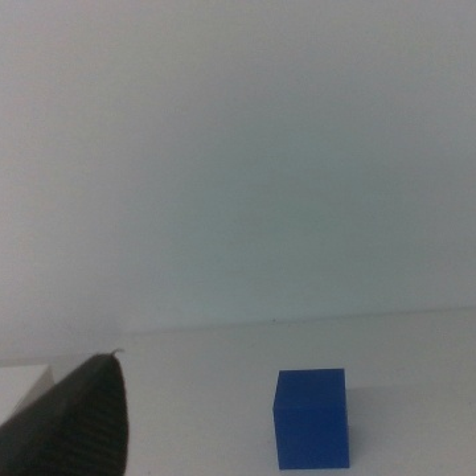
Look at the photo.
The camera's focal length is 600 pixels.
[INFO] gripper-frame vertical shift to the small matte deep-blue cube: down 19cm
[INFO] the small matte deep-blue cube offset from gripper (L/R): right 1cm
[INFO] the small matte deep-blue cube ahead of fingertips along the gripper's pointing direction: 24cm
